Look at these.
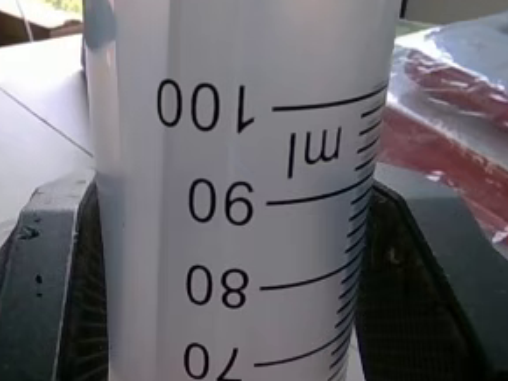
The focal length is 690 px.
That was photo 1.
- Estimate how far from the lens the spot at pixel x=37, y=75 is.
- 53.1 cm.
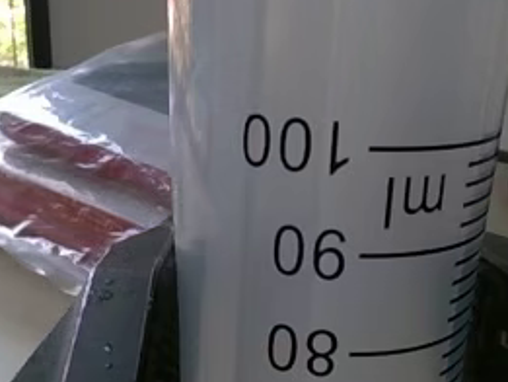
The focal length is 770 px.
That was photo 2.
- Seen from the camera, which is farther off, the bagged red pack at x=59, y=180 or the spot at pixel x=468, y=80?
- The bagged red pack at x=59, y=180.
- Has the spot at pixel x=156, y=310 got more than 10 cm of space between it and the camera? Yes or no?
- No.
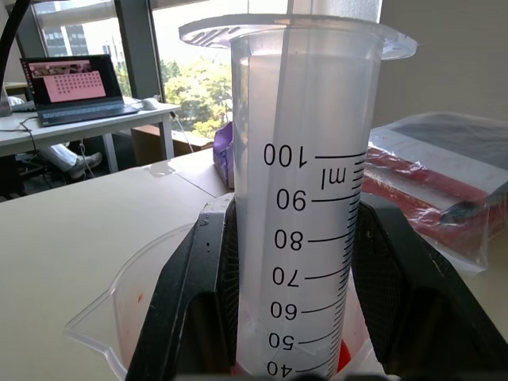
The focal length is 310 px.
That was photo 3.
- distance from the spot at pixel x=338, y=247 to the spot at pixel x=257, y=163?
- 2.9 cm.
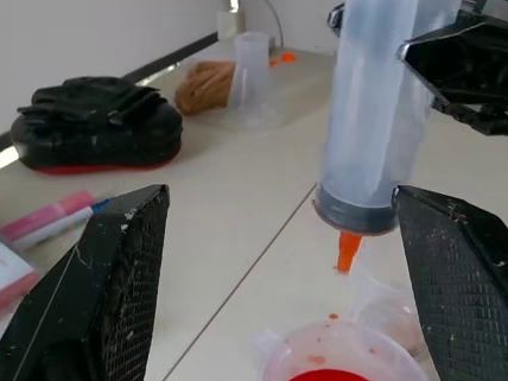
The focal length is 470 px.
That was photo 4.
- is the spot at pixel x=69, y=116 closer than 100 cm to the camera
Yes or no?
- Yes.
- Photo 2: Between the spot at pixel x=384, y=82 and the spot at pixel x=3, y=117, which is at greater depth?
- The spot at pixel x=3, y=117.
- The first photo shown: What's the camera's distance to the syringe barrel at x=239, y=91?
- 6.9 cm.
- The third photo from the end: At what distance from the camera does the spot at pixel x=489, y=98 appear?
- 7.5 cm.
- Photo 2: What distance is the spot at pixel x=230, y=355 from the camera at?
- 7.9 cm.
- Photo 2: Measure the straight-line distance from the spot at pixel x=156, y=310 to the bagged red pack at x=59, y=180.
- 36.2 cm.
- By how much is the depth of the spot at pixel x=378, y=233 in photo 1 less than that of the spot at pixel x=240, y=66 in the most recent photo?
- 56.3 cm.
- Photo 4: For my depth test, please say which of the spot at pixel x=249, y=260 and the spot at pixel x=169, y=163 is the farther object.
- The spot at pixel x=169, y=163.
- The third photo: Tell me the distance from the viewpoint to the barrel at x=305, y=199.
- 7.2 cm.
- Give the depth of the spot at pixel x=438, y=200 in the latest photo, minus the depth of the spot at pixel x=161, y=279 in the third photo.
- 2.3 cm.
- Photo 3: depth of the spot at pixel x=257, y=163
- 7.4 cm.
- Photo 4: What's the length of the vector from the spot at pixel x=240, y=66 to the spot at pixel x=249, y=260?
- 30.1 cm.
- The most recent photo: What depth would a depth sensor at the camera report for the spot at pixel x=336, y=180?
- 19.4 cm.
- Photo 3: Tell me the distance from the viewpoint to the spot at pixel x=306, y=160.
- 6.9 cm.
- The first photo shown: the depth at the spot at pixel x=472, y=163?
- 34.6 cm.
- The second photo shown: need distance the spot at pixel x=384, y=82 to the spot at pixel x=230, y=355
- 3.1 cm.
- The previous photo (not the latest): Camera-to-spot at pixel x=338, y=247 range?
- 7.8 cm.
